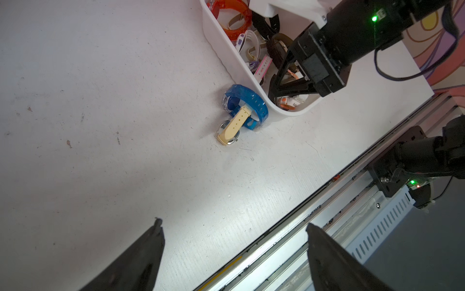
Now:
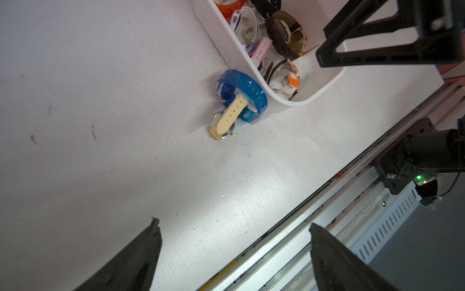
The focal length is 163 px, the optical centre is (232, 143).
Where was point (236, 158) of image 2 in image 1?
[241, 162]
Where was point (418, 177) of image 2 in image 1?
[412, 182]
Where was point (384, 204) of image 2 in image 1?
[379, 206]
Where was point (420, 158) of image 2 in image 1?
[411, 163]
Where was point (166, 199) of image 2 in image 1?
[179, 197]
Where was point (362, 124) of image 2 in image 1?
[356, 131]
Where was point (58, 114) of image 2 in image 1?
[90, 123]
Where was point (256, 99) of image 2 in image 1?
[258, 110]
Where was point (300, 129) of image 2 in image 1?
[298, 136]
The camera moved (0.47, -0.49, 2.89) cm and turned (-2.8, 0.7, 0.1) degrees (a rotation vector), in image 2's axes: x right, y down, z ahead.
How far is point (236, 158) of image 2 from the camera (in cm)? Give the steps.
Same point in image 1: (241, 162)
Lens distortion: small
Without the rotation = (241, 162) rotated by (2.8, -0.7, -0.1) degrees = (239, 154)
Shift in y = 154 − 158 = -4 px, too small to triangulate
Depth by eye ≈ 23.8 cm
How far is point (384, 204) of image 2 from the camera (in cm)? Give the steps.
Same point in image 1: (379, 206)
Lens distortion: small
Without the rotation = (379, 206) rotated by (2.8, -0.7, -0.1) degrees = (373, 196)
Shift in x = 373 − 384 = -11 px
Pixels from centre = 373 − 232 = 141 px
Depth = (focal length × move right − pixels from centre × move ahead) / shift = (163 × 0.47 − 141 × 2.89) / (-11) = (76.61 − 407.49) / (-11) = -330.88 / (-11) = 30.1 cm
